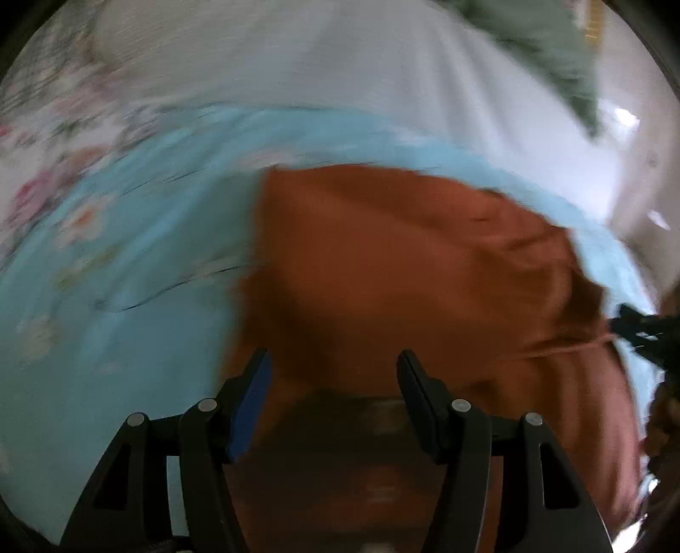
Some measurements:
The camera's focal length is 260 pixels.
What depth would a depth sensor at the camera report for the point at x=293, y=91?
13.6in.
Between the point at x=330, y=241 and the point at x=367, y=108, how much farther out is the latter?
6.8in.
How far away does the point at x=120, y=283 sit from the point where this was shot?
6.7in.
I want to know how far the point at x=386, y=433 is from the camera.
5.6in.
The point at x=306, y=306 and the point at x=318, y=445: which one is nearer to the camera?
The point at x=318, y=445.
